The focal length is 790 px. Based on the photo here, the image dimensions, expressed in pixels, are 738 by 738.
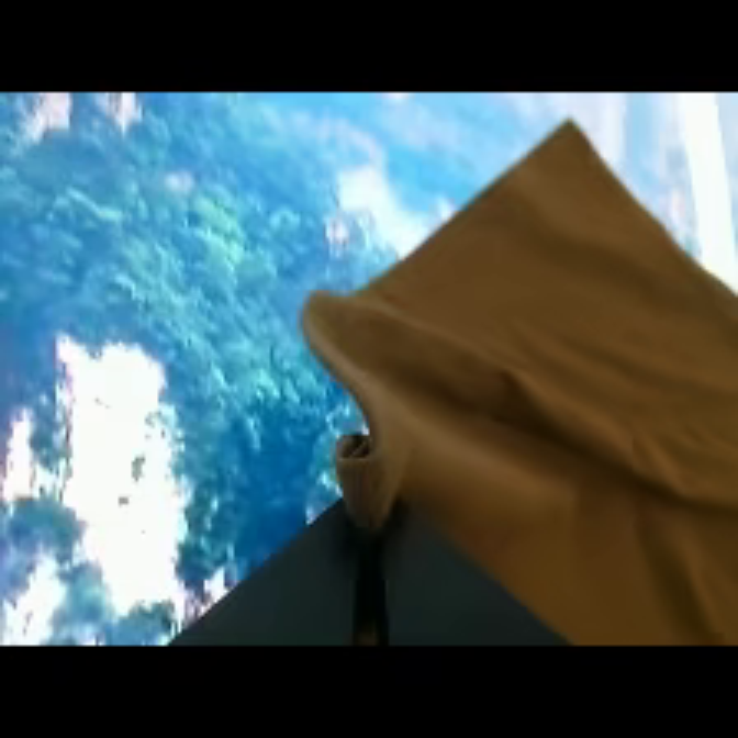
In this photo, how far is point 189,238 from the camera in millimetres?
395

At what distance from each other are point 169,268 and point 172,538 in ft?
0.430

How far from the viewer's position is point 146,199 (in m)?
0.395

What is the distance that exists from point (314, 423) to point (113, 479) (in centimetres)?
9.7

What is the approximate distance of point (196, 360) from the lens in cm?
37.6

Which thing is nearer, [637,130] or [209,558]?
[209,558]

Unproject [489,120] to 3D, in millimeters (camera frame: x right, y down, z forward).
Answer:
(87, -158, 476)

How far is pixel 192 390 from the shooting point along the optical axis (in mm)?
371

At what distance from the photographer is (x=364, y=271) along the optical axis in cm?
41.9

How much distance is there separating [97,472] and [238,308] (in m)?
0.105

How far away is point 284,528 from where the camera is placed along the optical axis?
36.5cm

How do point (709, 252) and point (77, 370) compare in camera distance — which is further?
point (709, 252)

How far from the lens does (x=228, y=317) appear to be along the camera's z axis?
38.8 cm

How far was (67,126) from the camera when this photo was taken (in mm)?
395

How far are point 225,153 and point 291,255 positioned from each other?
6.6 centimetres

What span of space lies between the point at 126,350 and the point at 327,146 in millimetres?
164

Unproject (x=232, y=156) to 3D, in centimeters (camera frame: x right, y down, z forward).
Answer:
(-5.9, -11.9, 41.8)

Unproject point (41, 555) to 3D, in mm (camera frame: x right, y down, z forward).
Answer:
(-125, 72, 327)

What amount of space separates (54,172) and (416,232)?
0.189m

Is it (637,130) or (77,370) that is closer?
(77,370)

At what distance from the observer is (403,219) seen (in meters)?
0.436
